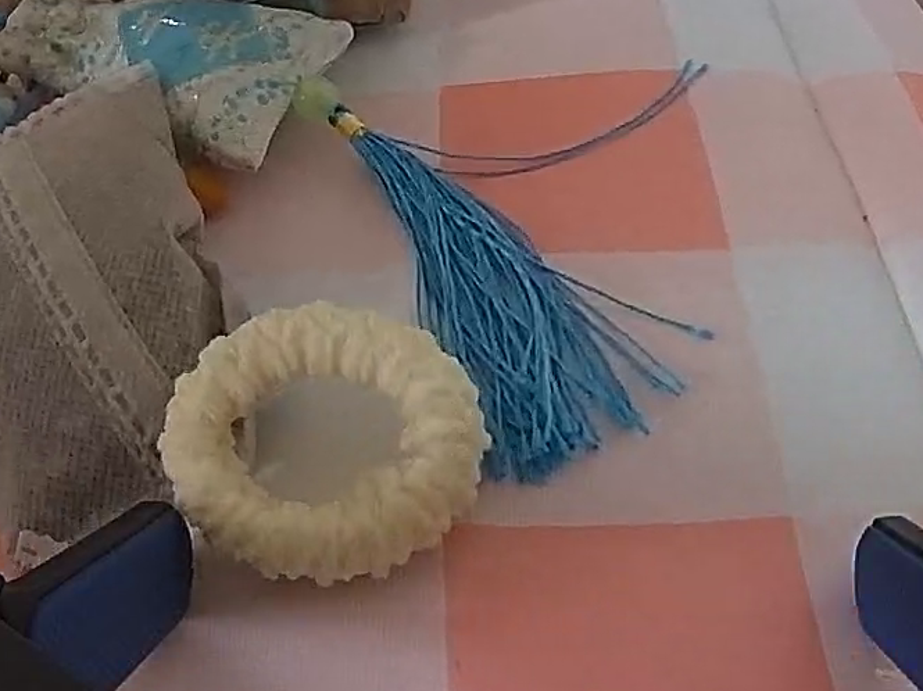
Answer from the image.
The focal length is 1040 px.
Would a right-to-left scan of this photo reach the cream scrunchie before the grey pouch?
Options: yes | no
yes
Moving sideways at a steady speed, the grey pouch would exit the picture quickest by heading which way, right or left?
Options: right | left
left
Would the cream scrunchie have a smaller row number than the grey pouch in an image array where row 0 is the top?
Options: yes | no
no
